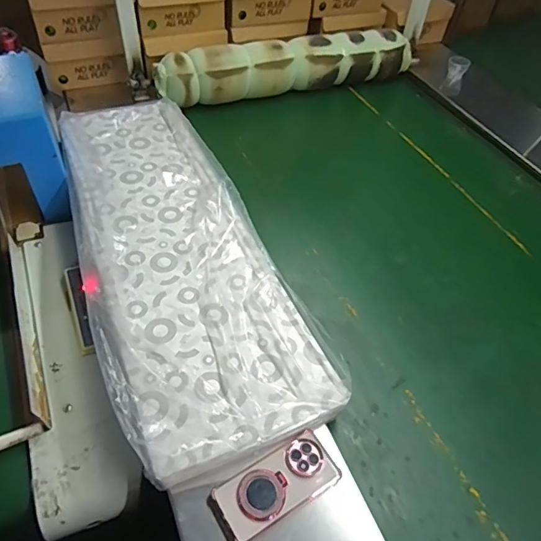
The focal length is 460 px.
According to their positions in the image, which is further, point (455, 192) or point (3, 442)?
point (455, 192)

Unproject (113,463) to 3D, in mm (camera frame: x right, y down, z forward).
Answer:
(-236, 290, 687)

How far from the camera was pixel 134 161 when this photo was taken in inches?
39.66

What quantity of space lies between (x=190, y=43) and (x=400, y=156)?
66.3cm

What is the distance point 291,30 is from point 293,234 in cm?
74.3

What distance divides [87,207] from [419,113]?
0.99 m

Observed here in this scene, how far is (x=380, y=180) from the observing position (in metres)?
1.10

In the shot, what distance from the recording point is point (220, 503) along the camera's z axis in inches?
22.76

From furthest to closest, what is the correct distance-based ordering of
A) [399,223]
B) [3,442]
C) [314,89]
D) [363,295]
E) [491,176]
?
[314,89]
[491,176]
[399,223]
[363,295]
[3,442]

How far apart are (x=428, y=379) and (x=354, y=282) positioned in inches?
9.01

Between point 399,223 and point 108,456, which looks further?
point 399,223

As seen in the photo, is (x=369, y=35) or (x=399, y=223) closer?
(x=399, y=223)

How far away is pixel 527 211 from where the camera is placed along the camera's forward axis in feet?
3.58

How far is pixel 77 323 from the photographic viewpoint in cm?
83.6

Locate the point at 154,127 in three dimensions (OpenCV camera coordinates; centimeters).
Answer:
(-27.9, -34.2, 109.4)

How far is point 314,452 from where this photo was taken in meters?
0.63

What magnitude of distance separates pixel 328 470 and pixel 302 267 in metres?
0.40

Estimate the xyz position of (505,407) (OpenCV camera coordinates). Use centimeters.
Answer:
(37.9, 22.2, 73.6)

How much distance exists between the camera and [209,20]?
124.7cm

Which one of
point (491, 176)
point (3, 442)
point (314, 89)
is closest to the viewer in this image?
point (3, 442)

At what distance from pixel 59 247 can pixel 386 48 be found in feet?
3.53

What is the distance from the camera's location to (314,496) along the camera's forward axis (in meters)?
0.60

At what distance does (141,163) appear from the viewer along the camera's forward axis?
100.6cm
